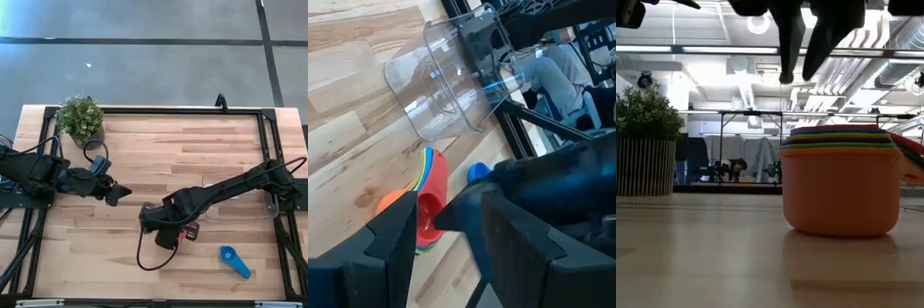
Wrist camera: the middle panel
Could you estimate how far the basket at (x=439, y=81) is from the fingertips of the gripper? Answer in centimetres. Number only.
28.9

